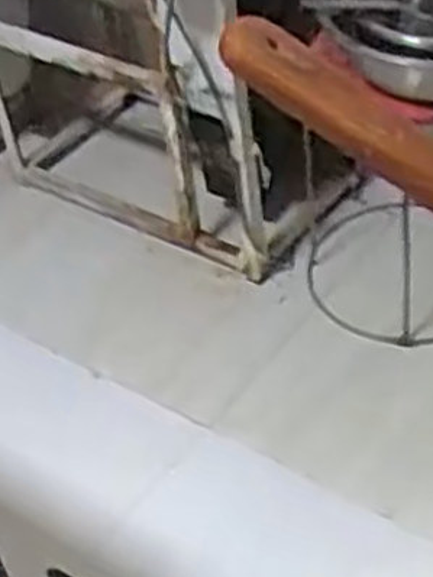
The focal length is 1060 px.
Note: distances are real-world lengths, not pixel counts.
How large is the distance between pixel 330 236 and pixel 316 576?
632 millimetres

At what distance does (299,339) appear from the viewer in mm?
1898

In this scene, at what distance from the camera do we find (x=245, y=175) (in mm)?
1793

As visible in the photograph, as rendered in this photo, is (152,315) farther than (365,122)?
Yes

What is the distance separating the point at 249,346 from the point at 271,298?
121mm

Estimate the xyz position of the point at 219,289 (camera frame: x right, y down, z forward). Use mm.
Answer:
(6, 4, 1965)

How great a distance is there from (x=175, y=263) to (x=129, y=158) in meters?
0.271

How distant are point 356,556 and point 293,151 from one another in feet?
2.384

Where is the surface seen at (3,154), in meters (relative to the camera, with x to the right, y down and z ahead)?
(-0.424, -0.267, 2.149)

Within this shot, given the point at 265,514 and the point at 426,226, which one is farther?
the point at 426,226

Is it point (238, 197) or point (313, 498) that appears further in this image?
point (238, 197)

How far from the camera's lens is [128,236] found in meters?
2.065

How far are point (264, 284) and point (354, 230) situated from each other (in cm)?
18.4

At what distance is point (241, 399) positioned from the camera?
6.743 feet

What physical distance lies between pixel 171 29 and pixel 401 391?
70.7 centimetres

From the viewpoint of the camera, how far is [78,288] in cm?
218.5

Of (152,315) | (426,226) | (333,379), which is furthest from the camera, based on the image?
(152,315)

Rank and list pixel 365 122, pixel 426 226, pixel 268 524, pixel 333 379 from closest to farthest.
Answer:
pixel 365 122, pixel 268 524, pixel 426 226, pixel 333 379

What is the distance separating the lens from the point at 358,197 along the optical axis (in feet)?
6.133

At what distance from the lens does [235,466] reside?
158.8cm

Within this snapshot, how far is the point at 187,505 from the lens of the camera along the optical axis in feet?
5.174

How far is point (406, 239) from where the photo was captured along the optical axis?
1.766 meters

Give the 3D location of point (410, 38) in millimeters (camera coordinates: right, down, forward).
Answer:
(254, -326, 1397)
